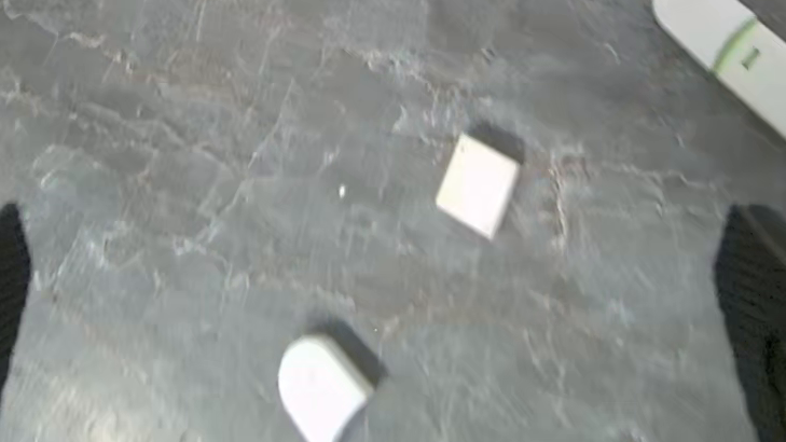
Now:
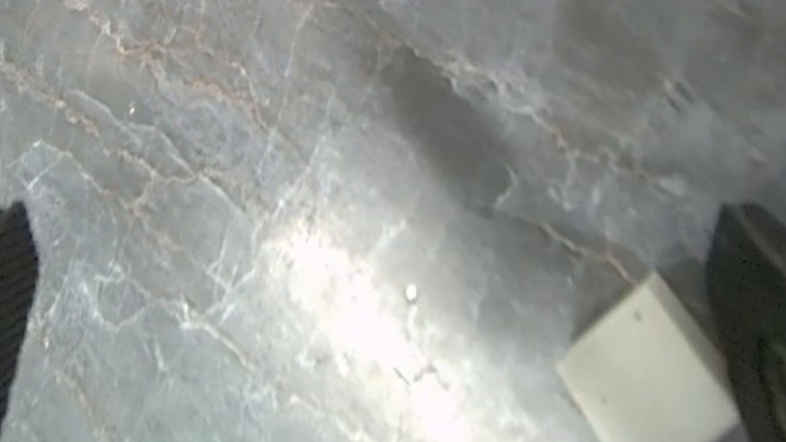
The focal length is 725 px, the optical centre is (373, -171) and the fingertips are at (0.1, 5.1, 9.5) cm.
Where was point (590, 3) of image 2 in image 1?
[444, 12]
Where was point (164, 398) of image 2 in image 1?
[160, 305]
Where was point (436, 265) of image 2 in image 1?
[357, 171]
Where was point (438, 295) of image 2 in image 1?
[358, 189]
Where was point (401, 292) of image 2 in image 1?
[335, 192]
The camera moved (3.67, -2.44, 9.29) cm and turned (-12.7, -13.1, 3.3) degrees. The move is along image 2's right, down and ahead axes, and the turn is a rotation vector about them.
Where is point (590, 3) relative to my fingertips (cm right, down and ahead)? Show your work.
In image 1: (444, 12)
Lens distortion: small
Without the rotation = (444, 12) rotated by (12.7, 13.1, -3.3) degrees = (620, -157)
Disparity in y = -157 - 3 = -160 px
Pixels from centre = -157 - (-171) = 14 px
Depth = (focal length · move down - pixels from centre · move ahead) / disparity = (725 · (-2.44) - 14 · 9.29) / (-160) = (-1769 - 130.06) / (-160) = -1899.06 / (-160) = 11.9 cm
Right of the camera ≈ 3.6 cm
Down from the camera ≈ 2.7 cm
Offset = (right, down, depth) - fingertips = (3.6, 2.7, 11.9) - (0.1, 5.1, 9.5) = (3.5, -2.4, 2.4) cm
If I closed now, would that point be between the fingertips? no
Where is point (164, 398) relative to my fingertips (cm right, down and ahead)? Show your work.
In image 1: (160, 305)
Lens distortion: small
Without the rotation = (160, 305) rotated by (12.7, 13.1, -3.3) degrees = (364, 95)
Disparity in y = 95 - 398 = -303 px
Pixels from centre = 95 - (-171) = 266 px
Depth = (focal length · move down - pixels from centre · move ahead) / disparity = (725 · (-2.44) - 266 · 9.29) / (-303) = (-1769 - 2471.14) / (-303) = -4240.14 / (-303) = 14.0 cm
Right of the camera ≈ -4.0 cm
Down from the camera ≈ 10.3 cm
Offset = (right, down, depth) - fingertips = (-4.0, 10.3, 14.0) - (0.1, 5.1, 9.5) = (-4.1, 5.2, 4.5) cm
If I closed now, would that point be between the fingertips? no
